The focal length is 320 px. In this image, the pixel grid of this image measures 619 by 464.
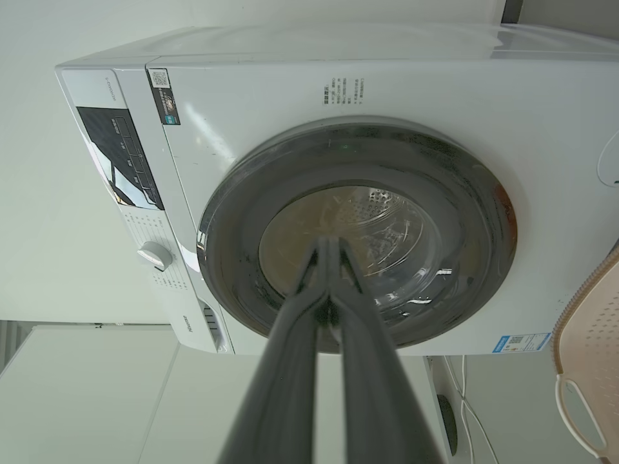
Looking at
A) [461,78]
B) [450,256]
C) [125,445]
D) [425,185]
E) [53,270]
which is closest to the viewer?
[461,78]

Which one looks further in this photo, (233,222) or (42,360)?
(42,360)

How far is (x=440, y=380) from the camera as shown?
1.43 meters

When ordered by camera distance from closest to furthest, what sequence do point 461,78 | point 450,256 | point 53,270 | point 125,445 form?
1. point 461,78
2. point 450,256
3. point 125,445
4. point 53,270

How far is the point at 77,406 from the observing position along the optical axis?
1.43m

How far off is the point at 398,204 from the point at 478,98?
0.628 ft

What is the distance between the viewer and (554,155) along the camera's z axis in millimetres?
408

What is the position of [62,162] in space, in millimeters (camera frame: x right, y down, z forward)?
(-894, -251, 1164)

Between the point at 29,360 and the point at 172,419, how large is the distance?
37.82 inches

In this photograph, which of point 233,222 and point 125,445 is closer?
point 233,222

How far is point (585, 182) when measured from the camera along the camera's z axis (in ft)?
1.42

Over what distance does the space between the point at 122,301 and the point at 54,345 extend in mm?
508

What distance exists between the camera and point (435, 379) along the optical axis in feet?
4.91

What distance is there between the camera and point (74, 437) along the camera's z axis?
1320 mm

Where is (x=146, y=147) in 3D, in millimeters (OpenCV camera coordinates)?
(-217, -113, 429)

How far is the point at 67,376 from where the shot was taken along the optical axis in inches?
61.65

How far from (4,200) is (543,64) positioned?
5.821ft

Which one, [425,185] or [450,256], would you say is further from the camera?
[450,256]

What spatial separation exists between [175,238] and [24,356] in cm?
186.3

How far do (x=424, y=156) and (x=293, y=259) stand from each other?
0.30m

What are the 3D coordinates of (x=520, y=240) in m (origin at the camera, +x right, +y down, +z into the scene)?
(0.341, 0.013, 0.497)

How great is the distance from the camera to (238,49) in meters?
0.42

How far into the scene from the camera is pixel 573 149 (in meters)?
0.40
